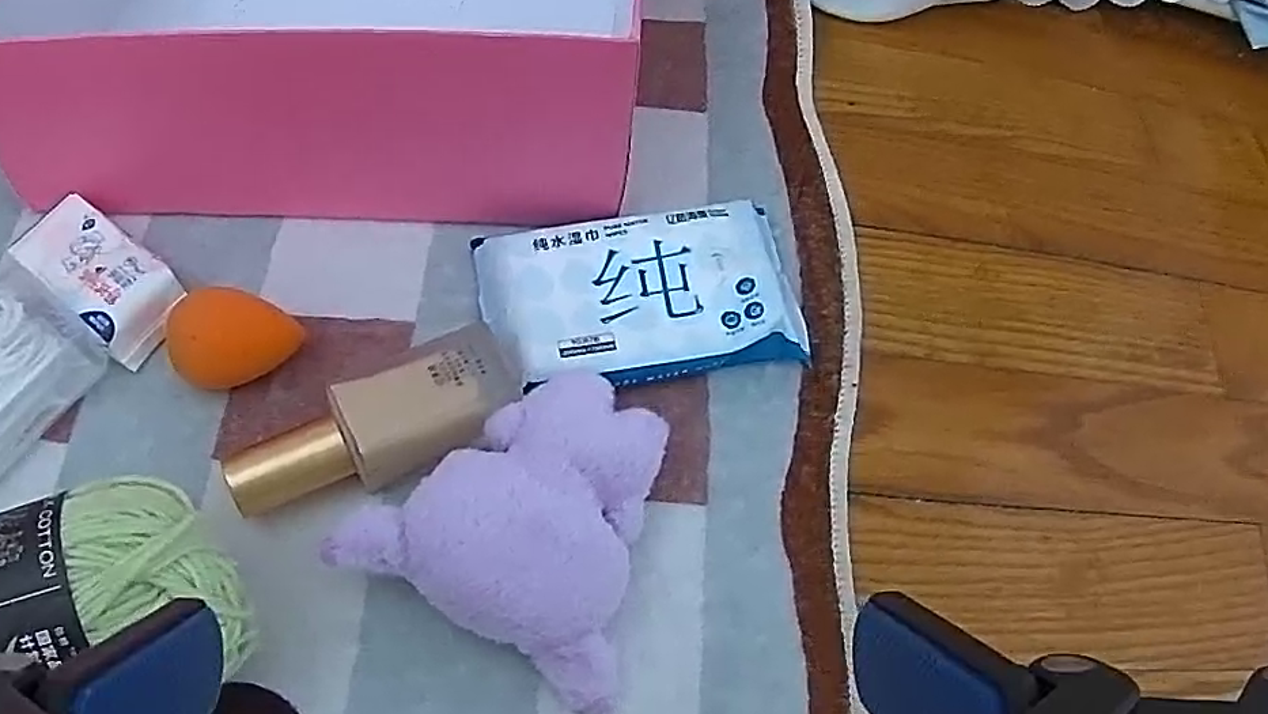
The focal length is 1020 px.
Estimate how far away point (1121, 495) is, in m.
0.369
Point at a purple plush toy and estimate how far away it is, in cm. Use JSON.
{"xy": [514, 543], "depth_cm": 31.6}
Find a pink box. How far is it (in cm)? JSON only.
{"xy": [370, 3], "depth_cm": 50.2}
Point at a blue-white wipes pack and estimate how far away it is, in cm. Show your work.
Location: (680, 291)
Edges: (484, 318), (784, 279)
Span in the image = sqrt((784 - 484)^2 + (318 - 279)^2) = 303 px
Physical span ≈ 11.9 cm
Distance from the camera = focal length * physical span / span in the image = 1020 * 11.9 / 303 = 40.1 cm
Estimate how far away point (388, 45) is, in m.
0.335
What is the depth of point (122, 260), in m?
0.395
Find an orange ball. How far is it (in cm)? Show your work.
Location: (219, 335)
Edges: (186, 295), (266, 375)
Span in the image = sqrt((266 - 186)^2 + (375 - 295)^2) = 113 px
Physical span ≈ 4.3 cm
Distance from the camera = focal length * physical span / span in the image = 1020 * 4.3 / 113 = 38.8 cm
